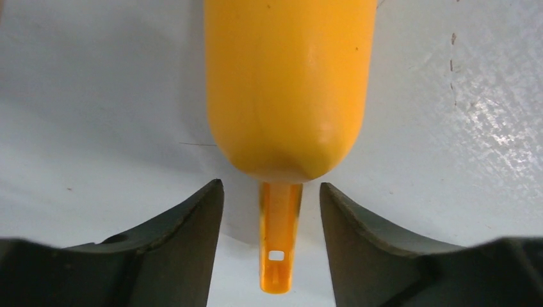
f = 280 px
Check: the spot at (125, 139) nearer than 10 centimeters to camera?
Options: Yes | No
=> No
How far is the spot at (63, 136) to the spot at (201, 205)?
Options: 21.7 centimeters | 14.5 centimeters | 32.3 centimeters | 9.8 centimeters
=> 9.8 centimeters
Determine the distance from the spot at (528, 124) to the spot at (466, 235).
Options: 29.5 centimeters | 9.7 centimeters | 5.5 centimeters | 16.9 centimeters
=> 9.7 centimeters
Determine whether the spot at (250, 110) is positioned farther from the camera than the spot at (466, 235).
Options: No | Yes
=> No
